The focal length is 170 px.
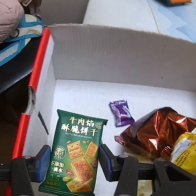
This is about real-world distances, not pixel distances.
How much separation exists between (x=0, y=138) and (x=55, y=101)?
828 mm

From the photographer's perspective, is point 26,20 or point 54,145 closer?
point 54,145

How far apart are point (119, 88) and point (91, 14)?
23.3 cm

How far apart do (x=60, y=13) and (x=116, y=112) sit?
1.095 meters

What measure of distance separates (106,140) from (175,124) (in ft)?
0.327

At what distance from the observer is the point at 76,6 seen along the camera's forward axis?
104.9 centimetres

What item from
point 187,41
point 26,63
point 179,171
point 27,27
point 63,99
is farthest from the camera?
point 27,27

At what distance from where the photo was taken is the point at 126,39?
0.215 metres

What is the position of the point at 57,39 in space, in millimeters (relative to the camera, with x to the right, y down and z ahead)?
(-51, -78, 212)

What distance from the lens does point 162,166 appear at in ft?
0.282

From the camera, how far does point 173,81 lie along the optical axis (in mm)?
282

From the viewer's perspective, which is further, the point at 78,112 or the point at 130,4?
the point at 130,4

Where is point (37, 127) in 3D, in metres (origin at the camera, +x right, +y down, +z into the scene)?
(-0.063, 0.030, 0.169)

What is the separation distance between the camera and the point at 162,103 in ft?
0.921

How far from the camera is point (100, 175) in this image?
0.210 meters

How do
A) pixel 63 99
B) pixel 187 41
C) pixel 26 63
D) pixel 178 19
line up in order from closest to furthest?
pixel 187 41
pixel 63 99
pixel 178 19
pixel 26 63

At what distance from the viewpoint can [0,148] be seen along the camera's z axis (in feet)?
2.778

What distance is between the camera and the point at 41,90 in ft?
0.544

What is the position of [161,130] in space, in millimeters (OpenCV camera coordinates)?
(75, 37, 187)

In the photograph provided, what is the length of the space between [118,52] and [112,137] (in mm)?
121

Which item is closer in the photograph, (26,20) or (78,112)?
(78,112)

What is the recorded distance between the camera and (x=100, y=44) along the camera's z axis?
0.732ft

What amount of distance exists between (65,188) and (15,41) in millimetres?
776
